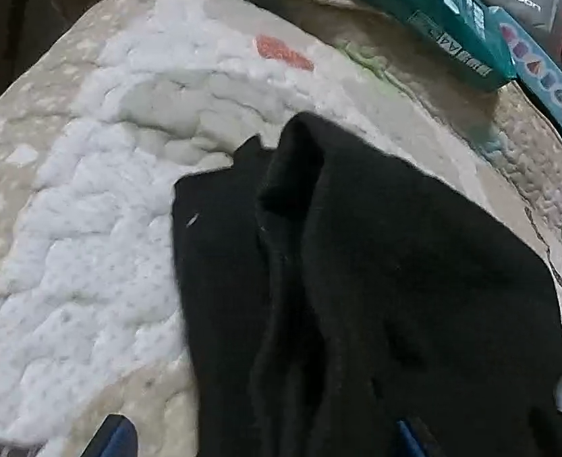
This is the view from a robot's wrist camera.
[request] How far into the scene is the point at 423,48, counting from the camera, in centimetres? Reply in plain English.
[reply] Relative to the camera, the point at 423,48 sits at a depth of 37.6 centimetres.
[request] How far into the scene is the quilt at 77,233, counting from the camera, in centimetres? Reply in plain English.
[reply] Relative to the camera, the quilt at 77,233 sits at a depth of 13.2 centimetres.
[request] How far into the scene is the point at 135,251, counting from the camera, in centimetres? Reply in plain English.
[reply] Relative to the camera, the point at 135,251 sits at a depth of 13.8 centimetres.
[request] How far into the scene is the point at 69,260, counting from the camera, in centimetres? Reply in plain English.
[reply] Relative to the camera, the point at 69,260 sits at a depth of 12.5 centimetres.
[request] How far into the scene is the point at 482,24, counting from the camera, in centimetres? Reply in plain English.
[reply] Relative to the camera, the point at 482,24 sits at a depth of 37.8 centimetres.
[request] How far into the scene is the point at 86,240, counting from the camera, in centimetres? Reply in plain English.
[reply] Relative to the camera, the point at 86,240 sits at a depth of 13.2 centimetres.
